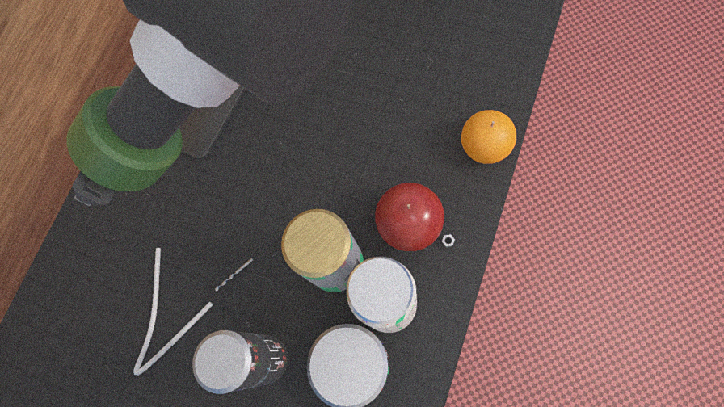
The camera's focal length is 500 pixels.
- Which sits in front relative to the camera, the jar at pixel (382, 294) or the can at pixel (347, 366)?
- Out of the jar at pixel (382, 294) and the can at pixel (347, 366), closest to the camera is the jar.
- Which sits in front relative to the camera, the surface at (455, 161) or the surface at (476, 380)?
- Out of the surface at (455, 161) and the surface at (476, 380), closest to the camera is the surface at (455, 161).
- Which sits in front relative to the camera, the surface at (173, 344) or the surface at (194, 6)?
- Out of the surface at (173, 344) and the surface at (194, 6), closest to the camera is the surface at (194, 6).
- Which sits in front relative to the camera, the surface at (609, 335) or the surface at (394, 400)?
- Out of the surface at (609, 335) and the surface at (394, 400), closest to the camera is the surface at (394, 400).
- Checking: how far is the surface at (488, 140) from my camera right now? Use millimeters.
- As far as I can tell, the surface at (488, 140) is 546 millimeters from the camera.
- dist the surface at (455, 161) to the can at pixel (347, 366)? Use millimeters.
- From the surface at (455, 161) to the can at pixel (347, 366) it is 267 millimeters.
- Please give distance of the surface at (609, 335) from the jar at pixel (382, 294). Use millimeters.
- The distance separating the surface at (609, 335) and the jar at pixel (382, 294) is roughly 936 millimeters.
